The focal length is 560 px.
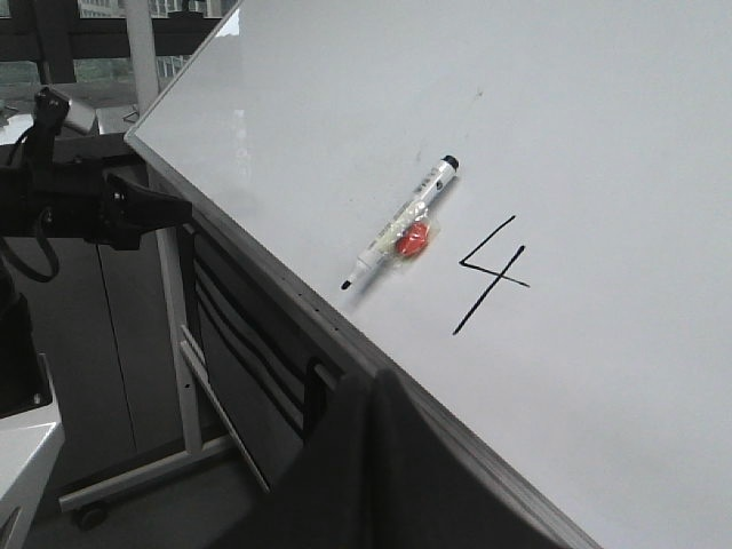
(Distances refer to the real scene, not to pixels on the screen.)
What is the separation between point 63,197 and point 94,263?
728 mm

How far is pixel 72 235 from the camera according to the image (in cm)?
46.4

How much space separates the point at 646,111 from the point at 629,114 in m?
0.010

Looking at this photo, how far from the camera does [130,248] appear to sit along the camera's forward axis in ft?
1.560

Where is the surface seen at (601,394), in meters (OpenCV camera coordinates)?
(0.120, 0.068, 0.294)

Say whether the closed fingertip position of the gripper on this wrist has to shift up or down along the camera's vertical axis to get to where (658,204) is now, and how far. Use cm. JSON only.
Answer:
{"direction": "up", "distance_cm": 6.6}

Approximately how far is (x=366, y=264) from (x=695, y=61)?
0.255 meters

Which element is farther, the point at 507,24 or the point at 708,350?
the point at 507,24

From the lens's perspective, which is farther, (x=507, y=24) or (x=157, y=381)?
(x=157, y=381)

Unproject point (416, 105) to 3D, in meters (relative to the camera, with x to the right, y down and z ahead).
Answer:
(0.043, -0.144, 0.516)

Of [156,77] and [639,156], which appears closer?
[639,156]

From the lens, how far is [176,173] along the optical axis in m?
0.756

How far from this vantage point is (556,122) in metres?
0.406

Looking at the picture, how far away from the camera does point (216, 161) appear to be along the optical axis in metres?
0.706

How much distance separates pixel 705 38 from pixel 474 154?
166 mm

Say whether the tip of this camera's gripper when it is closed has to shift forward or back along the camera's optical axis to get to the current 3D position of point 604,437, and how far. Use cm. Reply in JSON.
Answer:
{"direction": "forward", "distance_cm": 16.5}

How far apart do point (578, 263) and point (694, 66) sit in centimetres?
15.1

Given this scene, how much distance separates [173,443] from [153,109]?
83.4cm

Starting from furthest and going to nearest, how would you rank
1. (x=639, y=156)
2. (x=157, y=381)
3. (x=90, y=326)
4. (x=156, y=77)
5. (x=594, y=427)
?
(x=157, y=381)
(x=90, y=326)
(x=156, y=77)
(x=639, y=156)
(x=594, y=427)

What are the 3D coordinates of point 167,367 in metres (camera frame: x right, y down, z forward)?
(-0.462, 0.239, 1.281)

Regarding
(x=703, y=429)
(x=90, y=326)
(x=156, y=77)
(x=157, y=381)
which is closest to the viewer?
(x=703, y=429)

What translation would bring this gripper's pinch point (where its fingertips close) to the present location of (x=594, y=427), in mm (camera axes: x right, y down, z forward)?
(113, 52, 170)

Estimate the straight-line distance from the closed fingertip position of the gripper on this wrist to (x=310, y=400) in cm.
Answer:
40.5

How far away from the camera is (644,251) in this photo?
1.049 feet

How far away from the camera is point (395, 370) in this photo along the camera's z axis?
1.242 feet

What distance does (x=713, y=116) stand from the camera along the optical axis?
336mm

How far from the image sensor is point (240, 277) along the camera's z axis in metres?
0.625
